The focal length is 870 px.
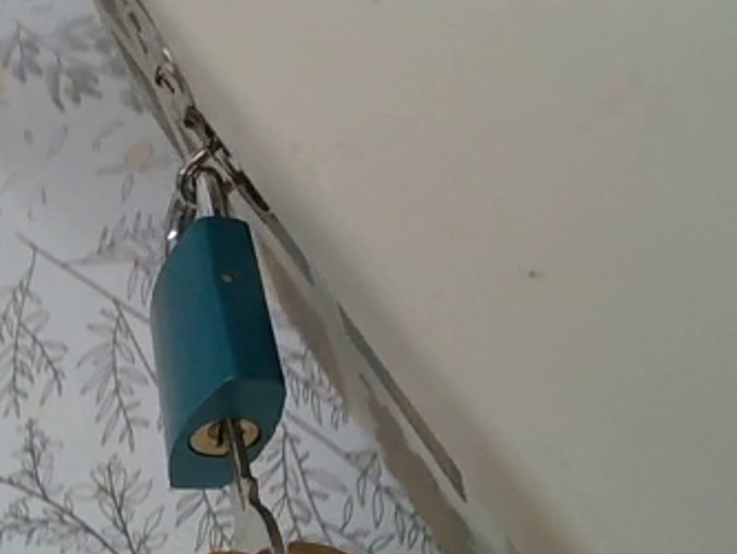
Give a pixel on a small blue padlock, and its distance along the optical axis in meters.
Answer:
(217, 343), 0.093 meters

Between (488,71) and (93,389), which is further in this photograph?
(93,389)

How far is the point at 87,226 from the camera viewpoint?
23.3 cm

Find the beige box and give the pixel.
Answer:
[612, 129]

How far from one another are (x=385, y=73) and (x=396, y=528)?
10.4 centimetres

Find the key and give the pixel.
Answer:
(254,504)

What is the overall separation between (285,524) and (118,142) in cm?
13.4

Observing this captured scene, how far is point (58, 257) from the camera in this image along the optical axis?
23.0cm

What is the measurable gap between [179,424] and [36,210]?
6.73 inches

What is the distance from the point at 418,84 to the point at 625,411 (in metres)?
0.034

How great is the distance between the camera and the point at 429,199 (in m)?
0.069

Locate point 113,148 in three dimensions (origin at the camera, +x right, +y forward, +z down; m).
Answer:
(-0.075, 0.249, -0.038)

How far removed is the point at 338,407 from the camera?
0.586ft

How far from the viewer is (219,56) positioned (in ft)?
0.289

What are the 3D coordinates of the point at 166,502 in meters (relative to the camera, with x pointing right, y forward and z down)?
(-0.042, 0.177, 0.047)

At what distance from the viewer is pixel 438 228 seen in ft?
0.220

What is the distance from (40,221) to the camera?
241 mm

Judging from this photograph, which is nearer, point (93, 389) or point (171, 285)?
point (171, 285)

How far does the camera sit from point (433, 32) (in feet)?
0.263

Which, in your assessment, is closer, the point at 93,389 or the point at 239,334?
the point at 239,334
